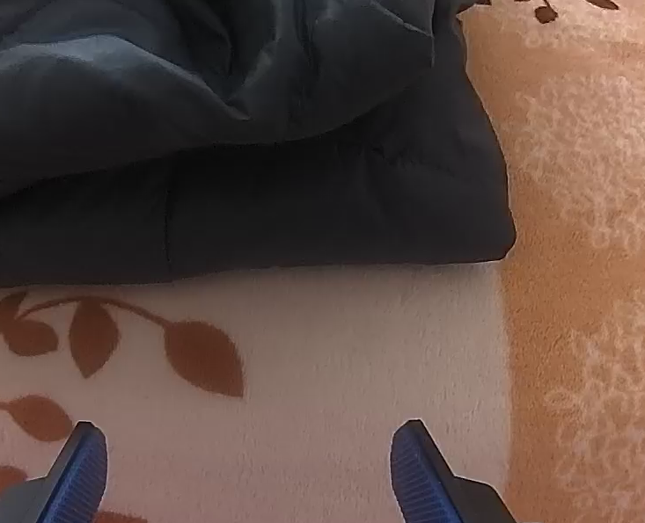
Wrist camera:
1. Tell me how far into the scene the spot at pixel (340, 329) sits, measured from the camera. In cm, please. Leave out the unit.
17.7
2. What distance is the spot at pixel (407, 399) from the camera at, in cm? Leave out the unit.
16.6
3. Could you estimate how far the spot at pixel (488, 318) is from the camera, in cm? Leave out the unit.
17.6
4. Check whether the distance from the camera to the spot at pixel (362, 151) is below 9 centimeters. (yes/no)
no
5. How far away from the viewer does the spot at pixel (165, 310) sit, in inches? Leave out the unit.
7.2
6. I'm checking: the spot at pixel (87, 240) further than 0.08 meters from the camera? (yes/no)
yes
